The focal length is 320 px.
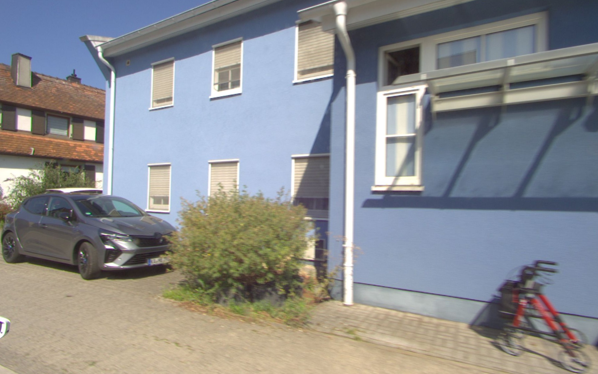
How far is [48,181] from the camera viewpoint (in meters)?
14.1

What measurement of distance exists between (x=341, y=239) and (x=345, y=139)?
1365 millimetres

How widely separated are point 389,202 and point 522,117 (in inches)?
68.1

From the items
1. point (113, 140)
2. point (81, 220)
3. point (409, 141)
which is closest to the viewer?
point (409, 141)

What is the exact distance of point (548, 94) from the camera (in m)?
3.53

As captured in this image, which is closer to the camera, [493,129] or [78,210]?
[493,129]

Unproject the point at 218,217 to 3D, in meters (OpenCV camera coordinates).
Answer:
(-1.06, 0.38, 4.21)

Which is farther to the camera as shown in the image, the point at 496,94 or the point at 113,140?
the point at 113,140

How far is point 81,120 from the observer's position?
17054mm

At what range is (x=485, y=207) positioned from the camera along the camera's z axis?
3765mm

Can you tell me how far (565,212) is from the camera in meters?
3.41

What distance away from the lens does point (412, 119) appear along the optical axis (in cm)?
440

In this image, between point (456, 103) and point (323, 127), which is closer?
point (456, 103)

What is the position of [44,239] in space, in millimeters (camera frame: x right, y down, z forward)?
(-4870, 960, 6078)

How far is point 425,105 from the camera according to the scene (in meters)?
4.25

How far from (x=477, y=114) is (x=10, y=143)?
1837 centimetres

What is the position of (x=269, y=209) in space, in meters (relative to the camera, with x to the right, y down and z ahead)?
(-0.41, 0.31, 4.41)

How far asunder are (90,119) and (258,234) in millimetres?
17660

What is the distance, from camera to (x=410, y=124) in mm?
4430

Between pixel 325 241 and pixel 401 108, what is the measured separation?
9.56ft

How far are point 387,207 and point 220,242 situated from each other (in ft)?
7.42

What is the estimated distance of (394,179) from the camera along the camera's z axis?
4.41 metres

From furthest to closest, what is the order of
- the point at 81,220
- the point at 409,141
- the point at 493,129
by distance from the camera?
the point at 81,220
the point at 409,141
the point at 493,129
